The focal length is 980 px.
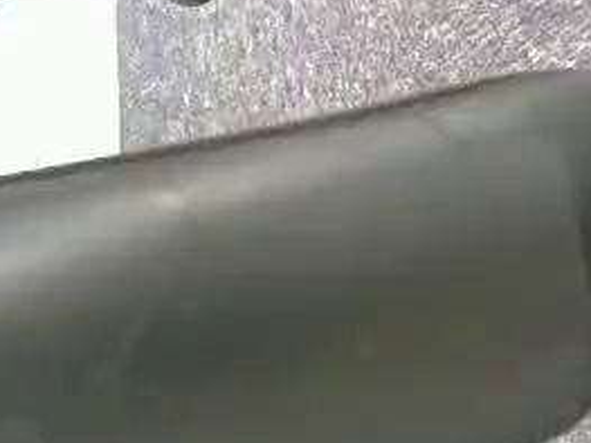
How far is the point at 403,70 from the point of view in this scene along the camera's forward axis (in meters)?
0.855

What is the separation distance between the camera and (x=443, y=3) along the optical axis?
0.830 meters

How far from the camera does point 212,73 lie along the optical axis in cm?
108.6

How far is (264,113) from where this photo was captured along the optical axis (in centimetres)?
99.9

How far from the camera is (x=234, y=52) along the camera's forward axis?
1.054 metres

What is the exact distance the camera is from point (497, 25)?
78.0cm
